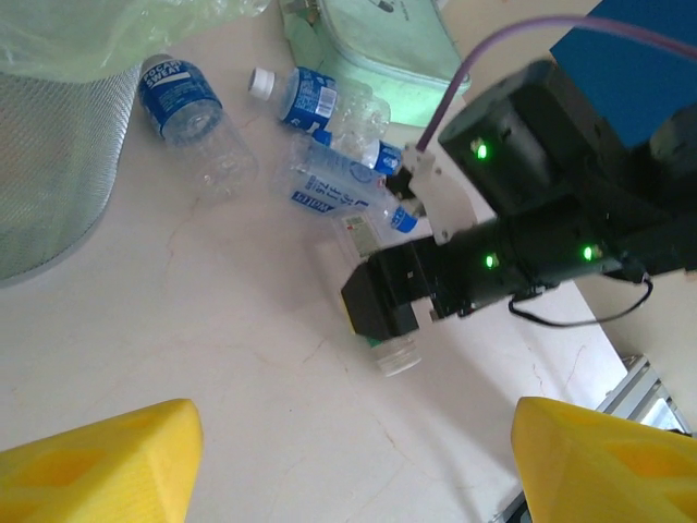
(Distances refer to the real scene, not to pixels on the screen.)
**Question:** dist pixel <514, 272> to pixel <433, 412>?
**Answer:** ~21.9 centimeters.

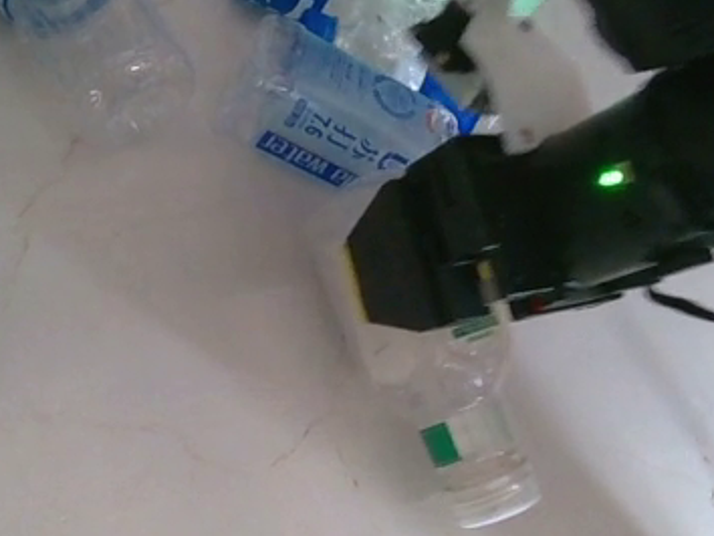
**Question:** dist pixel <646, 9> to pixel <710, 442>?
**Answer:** ~40.0 centimeters.

